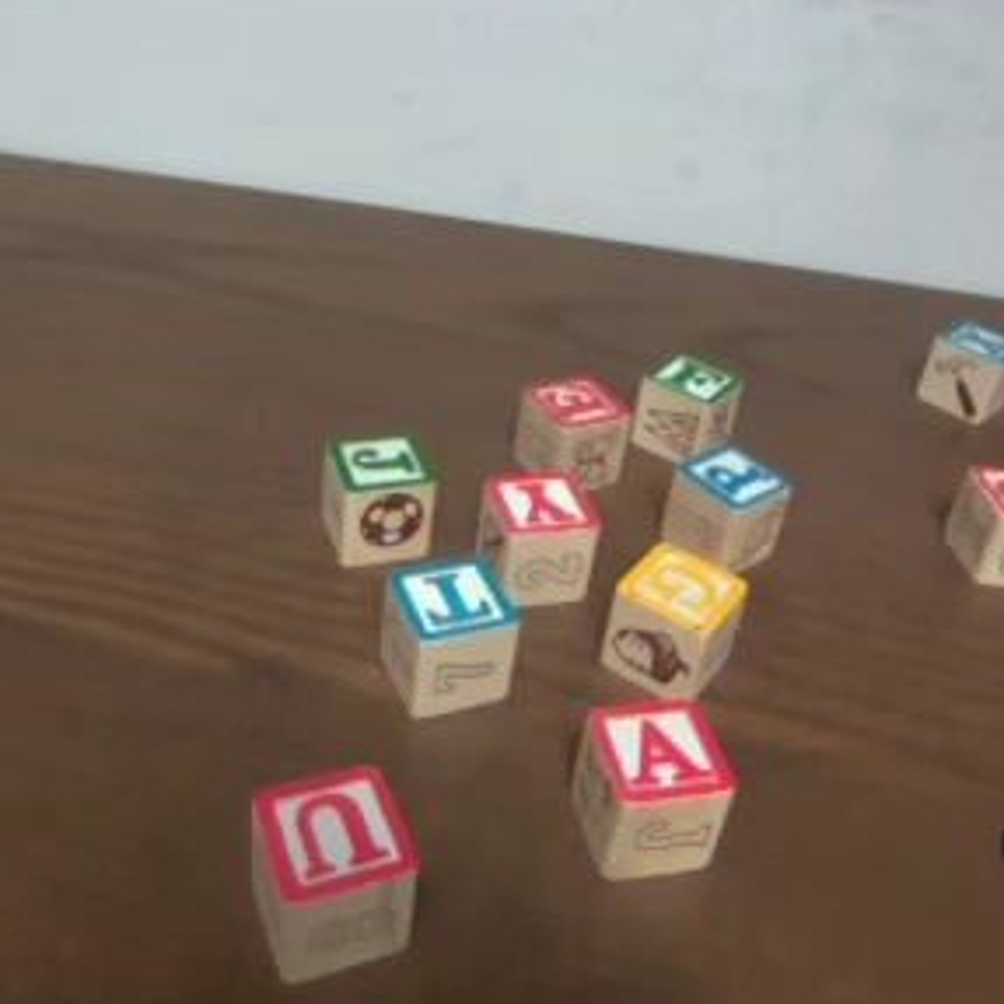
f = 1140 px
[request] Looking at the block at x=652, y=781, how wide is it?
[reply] 0.04 meters
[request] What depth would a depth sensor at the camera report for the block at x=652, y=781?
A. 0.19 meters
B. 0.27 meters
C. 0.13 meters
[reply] B. 0.27 meters
